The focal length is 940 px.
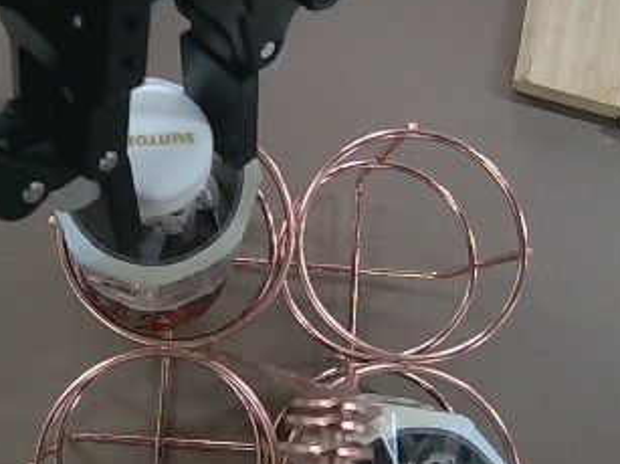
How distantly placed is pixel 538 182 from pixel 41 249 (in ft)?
0.847

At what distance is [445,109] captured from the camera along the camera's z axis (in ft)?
1.641

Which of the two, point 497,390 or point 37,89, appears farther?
point 497,390

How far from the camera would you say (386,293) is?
47.8cm

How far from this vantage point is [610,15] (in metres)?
0.517

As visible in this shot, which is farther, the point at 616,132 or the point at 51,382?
the point at 616,132

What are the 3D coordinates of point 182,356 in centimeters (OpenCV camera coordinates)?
(-5.9, 5.8, 43.7)

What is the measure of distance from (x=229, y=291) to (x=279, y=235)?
0.038 metres

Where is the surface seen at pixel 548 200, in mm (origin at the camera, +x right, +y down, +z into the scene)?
(124, -16, 507)

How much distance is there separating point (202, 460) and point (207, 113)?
0.221m

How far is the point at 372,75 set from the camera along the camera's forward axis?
1.617ft

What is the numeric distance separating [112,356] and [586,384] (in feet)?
0.792

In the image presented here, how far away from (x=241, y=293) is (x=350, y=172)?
8.4 centimetres

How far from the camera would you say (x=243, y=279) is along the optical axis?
461 millimetres

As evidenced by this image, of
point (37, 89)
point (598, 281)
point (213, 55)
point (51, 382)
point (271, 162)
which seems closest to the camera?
point (37, 89)

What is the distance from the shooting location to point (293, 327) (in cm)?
46.3

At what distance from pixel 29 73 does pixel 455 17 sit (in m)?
0.341

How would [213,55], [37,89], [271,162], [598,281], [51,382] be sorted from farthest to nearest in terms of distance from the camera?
1. [598,281]
2. [271,162]
3. [51,382]
4. [213,55]
5. [37,89]

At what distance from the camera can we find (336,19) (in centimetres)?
49.3

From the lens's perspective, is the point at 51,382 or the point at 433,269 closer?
the point at 51,382

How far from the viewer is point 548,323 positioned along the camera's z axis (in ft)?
1.630

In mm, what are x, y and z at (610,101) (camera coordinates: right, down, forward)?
(156, -68, 508)

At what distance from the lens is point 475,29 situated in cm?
51.1
